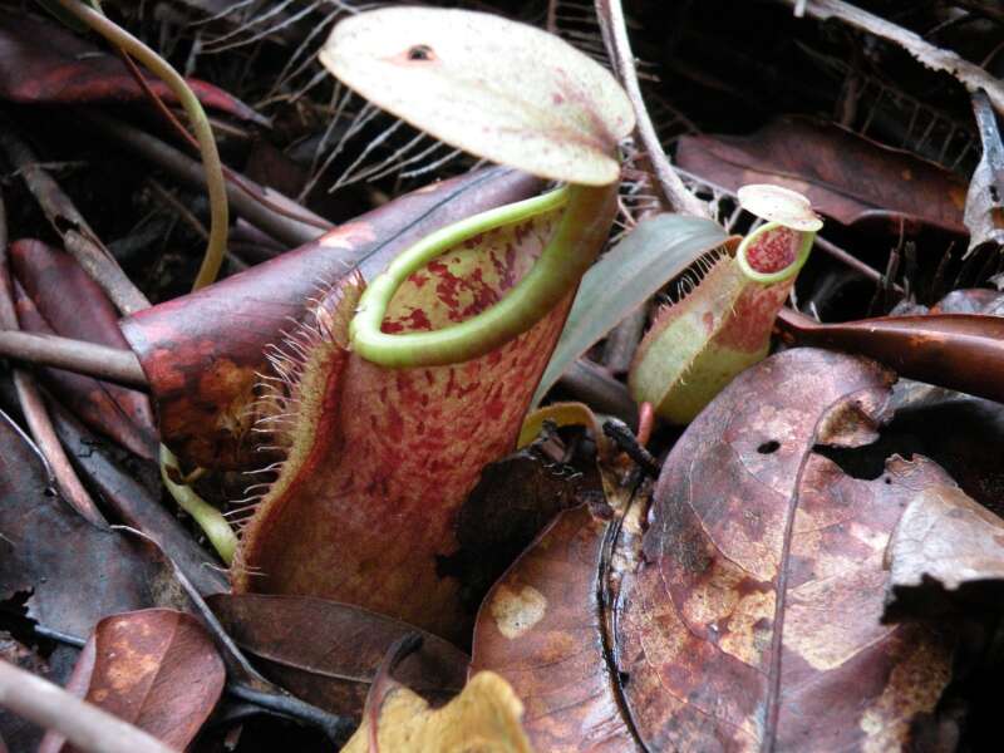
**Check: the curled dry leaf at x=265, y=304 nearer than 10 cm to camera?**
no

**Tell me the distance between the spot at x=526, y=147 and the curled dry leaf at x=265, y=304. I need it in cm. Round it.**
7 cm

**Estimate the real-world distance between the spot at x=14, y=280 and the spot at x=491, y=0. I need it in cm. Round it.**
12 cm

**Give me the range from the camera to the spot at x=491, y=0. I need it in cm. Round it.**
30 cm

